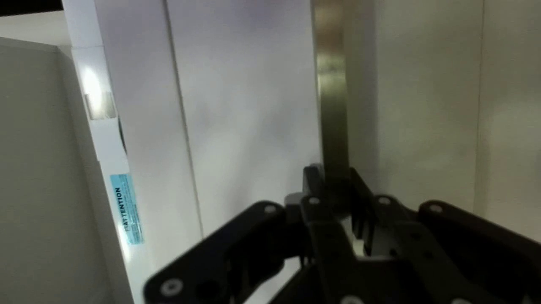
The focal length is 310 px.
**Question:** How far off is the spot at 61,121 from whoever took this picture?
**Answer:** Estimated at 74.7 cm.

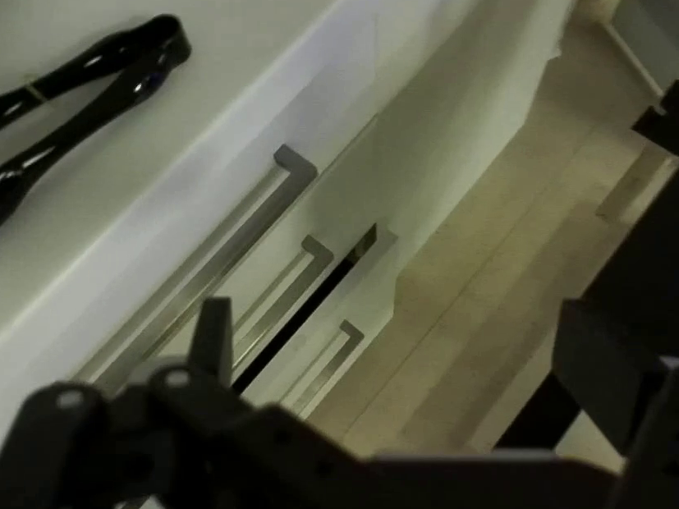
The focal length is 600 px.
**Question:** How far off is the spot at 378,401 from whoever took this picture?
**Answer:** Estimated at 114.8 cm.

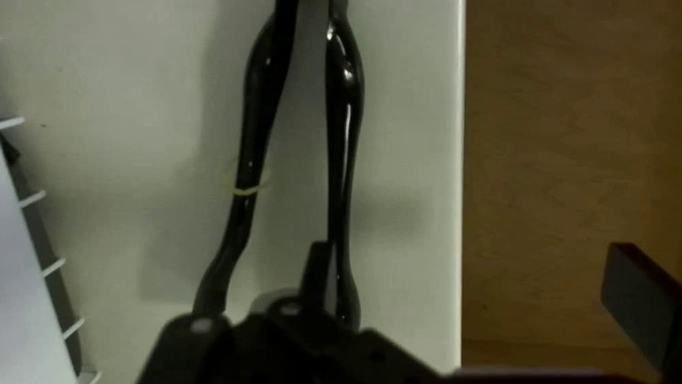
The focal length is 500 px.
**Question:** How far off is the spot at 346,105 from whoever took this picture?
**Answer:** Estimated at 19.4 cm.

